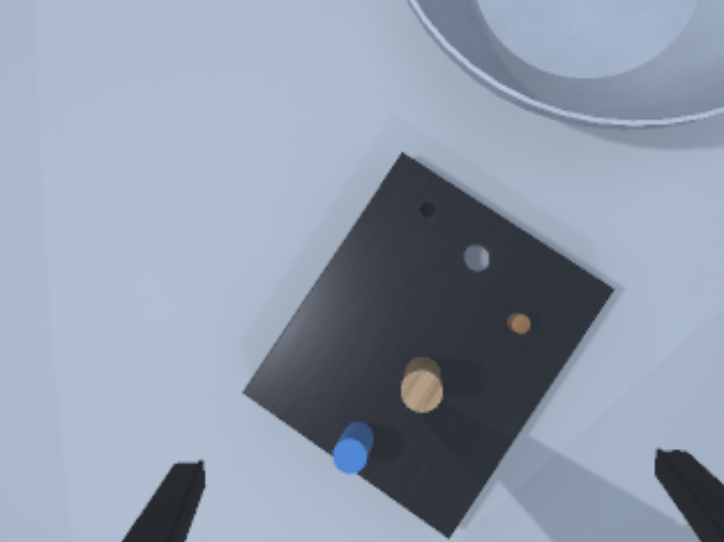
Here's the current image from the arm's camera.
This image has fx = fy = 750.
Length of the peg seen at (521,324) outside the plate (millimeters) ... 13 mm
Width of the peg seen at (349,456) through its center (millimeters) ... 11 mm
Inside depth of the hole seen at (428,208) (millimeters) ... 5 mm
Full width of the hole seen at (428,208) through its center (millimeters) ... 6 mm
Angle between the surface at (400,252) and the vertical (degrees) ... 90 deg
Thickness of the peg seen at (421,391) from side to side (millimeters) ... 12 mm
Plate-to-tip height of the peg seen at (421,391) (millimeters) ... 40 mm
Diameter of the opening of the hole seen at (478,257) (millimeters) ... 10 mm
